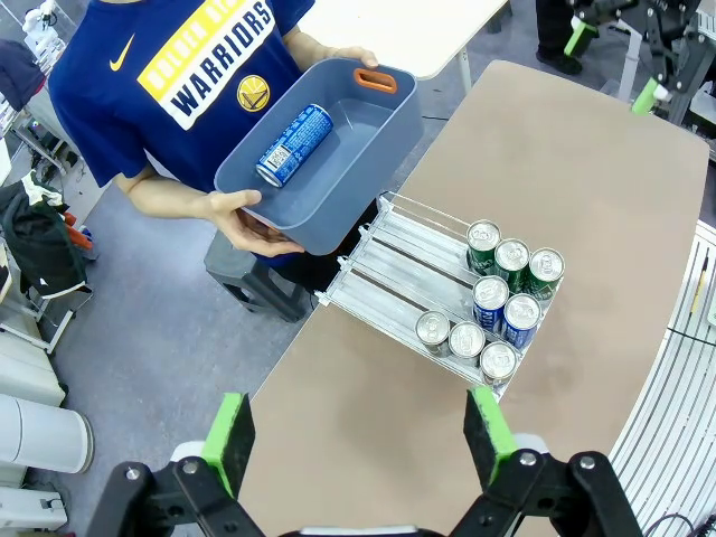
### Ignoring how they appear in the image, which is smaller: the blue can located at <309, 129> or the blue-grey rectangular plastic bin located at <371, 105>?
blue can

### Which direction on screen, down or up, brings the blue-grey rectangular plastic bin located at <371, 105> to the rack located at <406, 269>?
down

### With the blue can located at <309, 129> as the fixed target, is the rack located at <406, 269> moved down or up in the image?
up

